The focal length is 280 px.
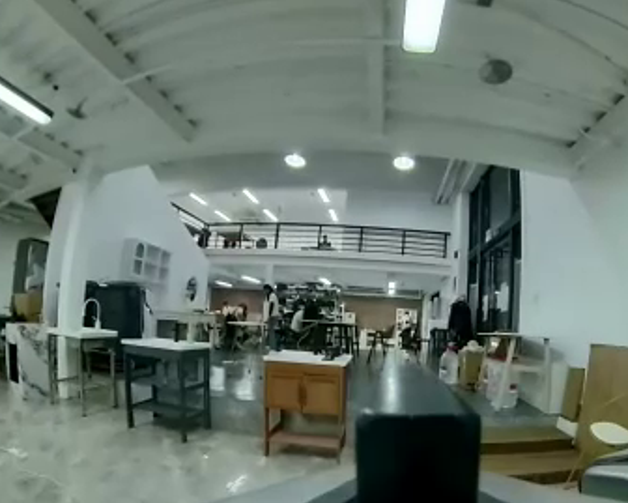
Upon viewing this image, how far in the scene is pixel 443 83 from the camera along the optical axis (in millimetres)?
1972

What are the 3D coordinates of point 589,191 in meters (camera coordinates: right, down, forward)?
(2.400, -0.725, 1.860)

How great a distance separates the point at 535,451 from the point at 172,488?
254.1 cm

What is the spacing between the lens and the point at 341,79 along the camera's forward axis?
2200 millimetres

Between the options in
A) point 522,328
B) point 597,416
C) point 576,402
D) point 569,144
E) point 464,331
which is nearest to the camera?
point 597,416

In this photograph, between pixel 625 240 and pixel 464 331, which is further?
pixel 464 331

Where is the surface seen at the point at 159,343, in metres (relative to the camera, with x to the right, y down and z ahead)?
(-1.410, 0.739, 2.457)

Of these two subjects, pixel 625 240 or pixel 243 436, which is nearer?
pixel 625 240

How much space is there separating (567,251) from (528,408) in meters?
1.67

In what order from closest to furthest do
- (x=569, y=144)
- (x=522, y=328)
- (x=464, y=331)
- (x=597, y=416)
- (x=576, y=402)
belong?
(x=597, y=416) < (x=576, y=402) < (x=569, y=144) < (x=522, y=328) < (x=464, y=331)

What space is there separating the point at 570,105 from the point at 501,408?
2.78 metres

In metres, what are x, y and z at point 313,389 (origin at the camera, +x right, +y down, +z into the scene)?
(-0.043, 0.943, 1.841)

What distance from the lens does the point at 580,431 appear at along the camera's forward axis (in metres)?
1.27

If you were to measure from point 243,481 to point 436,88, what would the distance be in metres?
3.13

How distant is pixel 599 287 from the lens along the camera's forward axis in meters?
1.57

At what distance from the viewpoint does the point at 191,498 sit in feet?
4.18

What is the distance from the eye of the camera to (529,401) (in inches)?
78.42

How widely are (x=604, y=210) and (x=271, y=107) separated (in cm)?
302.6

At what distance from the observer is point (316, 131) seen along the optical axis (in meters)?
2.63

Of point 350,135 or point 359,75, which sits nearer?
point 359,75

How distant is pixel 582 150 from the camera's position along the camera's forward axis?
1.92 meters

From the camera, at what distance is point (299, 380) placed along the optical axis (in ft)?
6.17

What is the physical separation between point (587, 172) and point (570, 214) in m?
0.45
